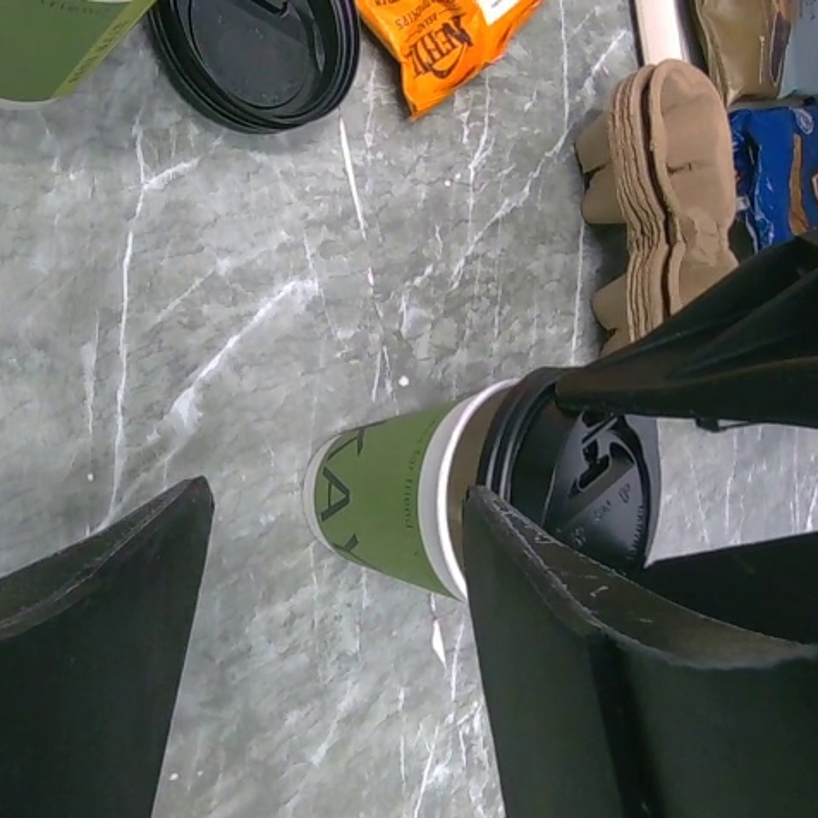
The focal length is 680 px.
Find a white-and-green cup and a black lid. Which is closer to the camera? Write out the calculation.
White-and-green cup: pixel (387, 485), depth ≈ 25.4 cm
Black lid: pixel (265, 67), depth ≈ 29.1 cm
Depths: 25.4 < 29.1
Closer: white-and-green cup
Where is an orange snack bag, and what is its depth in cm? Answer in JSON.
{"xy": [444, 42], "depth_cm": 36.1}
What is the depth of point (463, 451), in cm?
22.1
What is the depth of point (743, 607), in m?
0.214
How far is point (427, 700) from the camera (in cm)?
35.1
